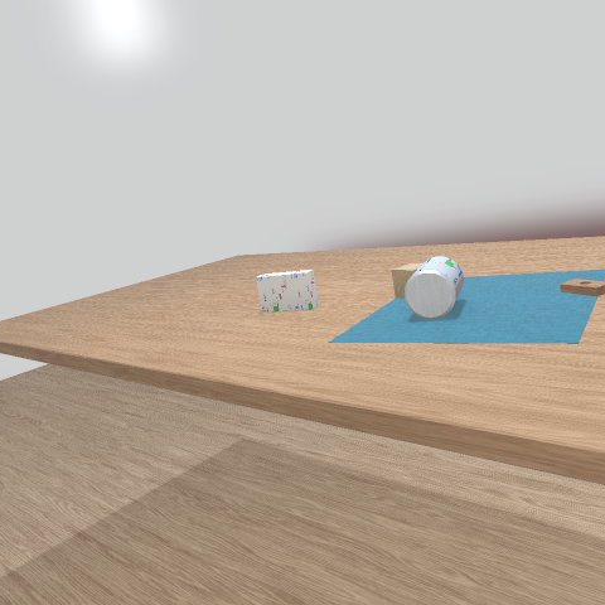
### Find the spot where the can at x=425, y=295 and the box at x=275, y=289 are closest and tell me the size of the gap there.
19.7 centimeters

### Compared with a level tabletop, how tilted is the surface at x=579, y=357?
0 deg

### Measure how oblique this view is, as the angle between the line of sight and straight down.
78 deg

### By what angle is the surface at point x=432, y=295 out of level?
90 deg

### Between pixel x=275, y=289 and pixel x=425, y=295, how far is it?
32.4 centimeters

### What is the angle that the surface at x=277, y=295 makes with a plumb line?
0 deg

